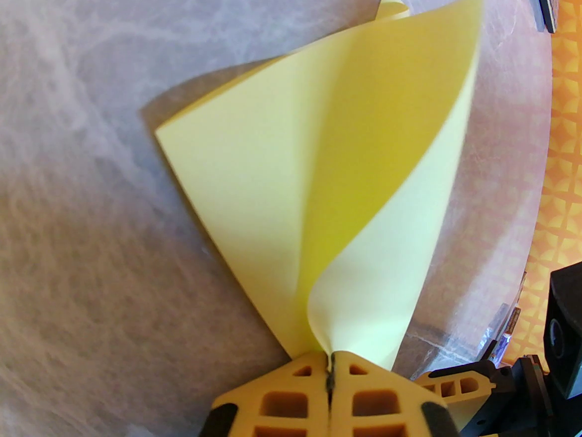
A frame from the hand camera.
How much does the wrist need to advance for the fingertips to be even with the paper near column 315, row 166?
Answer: 0.3 inches
